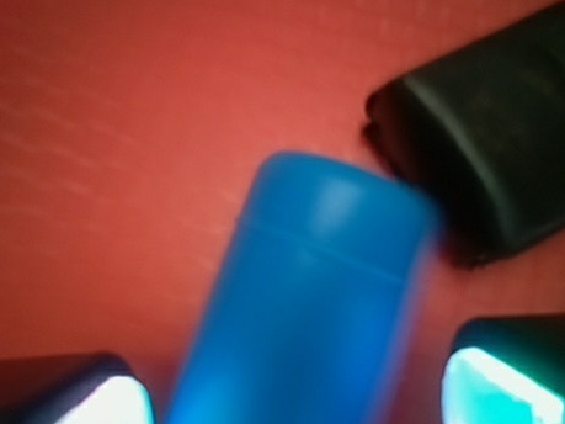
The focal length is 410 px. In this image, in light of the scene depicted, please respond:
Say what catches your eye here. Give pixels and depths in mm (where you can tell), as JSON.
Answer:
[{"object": "small black block", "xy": [533, 120], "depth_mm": 81}, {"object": "blue bottle", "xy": [300, 354]}]

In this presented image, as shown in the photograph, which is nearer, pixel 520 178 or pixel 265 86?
pixel 520 178

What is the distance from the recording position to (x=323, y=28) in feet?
0.354

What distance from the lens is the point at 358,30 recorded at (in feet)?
0.354

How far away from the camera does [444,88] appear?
0.083m

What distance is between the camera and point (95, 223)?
10.0cm

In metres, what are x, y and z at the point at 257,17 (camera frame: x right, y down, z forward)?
(-0.007, -0.051, 0.109)

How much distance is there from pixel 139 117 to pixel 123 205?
22 mm

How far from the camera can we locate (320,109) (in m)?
0.104

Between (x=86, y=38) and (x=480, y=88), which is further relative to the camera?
(x=86, y=38)

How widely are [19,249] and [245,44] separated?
77mm

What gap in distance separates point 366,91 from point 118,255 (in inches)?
2.92

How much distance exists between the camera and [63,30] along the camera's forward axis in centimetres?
10.8

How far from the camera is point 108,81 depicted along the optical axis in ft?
0.348

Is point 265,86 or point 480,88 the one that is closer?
point 480,88

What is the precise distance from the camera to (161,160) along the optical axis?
0.103 meters

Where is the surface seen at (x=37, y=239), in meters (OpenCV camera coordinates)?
(-0.060, 0.007, 0.100)

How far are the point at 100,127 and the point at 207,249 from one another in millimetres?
41
